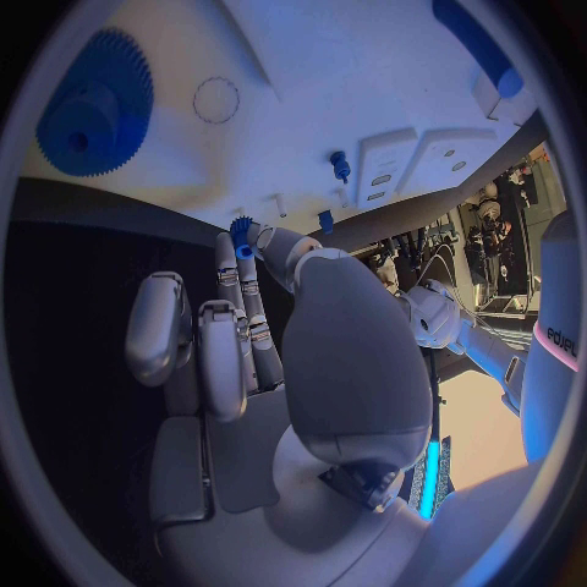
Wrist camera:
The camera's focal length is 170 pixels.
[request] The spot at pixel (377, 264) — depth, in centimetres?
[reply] 146.1 centimetres
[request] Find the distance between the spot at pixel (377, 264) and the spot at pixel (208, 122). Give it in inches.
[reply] 65.8 inches
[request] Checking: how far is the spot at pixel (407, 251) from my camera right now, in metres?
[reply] 0.637 metres
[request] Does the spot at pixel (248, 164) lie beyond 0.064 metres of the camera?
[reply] Yes
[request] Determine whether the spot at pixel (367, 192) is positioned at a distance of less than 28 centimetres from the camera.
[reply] Yes
